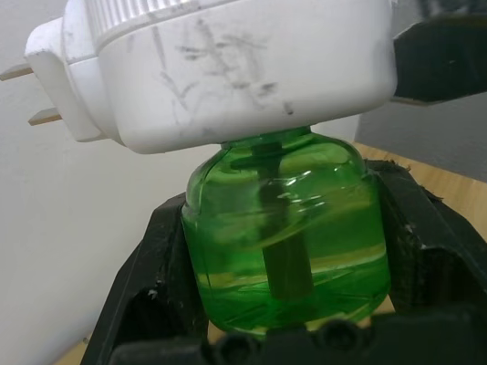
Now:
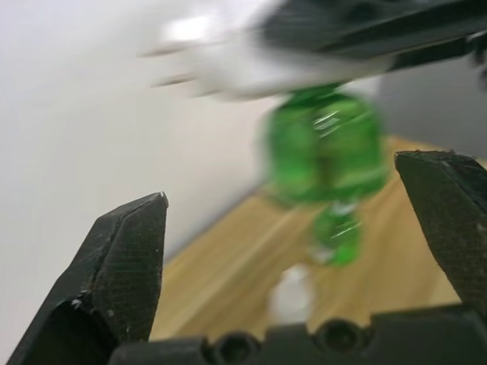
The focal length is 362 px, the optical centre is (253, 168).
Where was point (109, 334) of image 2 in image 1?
on the gripper
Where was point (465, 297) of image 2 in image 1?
on the gripper
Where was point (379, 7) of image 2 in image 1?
moved
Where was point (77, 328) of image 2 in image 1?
on the gripper
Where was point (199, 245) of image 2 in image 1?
hidden
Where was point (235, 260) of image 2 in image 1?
hidden
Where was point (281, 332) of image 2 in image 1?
on the gripper
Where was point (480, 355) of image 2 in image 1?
on the gripper
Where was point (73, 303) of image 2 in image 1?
on the gripper
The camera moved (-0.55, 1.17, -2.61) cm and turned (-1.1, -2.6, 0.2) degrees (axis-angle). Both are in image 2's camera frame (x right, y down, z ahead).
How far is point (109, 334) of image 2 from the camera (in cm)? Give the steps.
In image 1: it moves with the camera, so can't triangulate
Depth ≈ 6.5 cm
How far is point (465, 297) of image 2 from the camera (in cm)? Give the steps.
In image 1: it moves with the camera, so can't triangulate
Depth ≈ 7.3 cm
